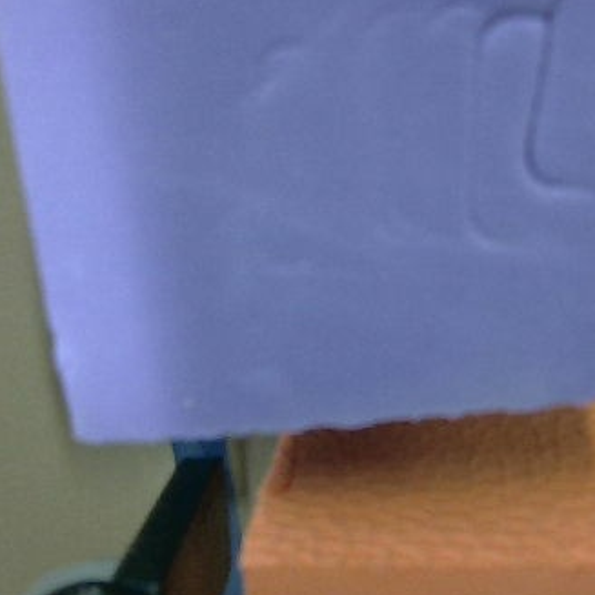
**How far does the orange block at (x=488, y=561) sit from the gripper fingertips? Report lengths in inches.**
2.5 in.

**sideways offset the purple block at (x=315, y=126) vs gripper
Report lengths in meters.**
0.020 m left.

